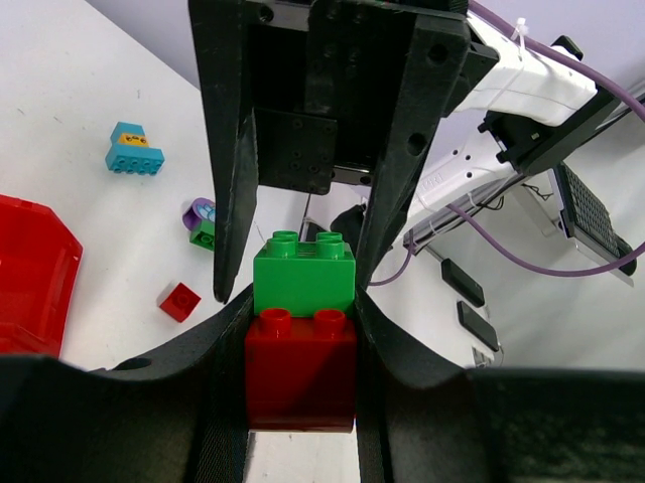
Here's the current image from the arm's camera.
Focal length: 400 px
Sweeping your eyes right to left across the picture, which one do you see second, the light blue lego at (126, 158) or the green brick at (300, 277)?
the light blue lego
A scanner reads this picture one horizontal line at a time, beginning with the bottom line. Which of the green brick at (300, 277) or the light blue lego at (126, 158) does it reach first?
the green brick
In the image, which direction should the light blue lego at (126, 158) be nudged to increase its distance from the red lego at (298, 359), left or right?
left
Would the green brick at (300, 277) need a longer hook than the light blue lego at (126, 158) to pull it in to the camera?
no
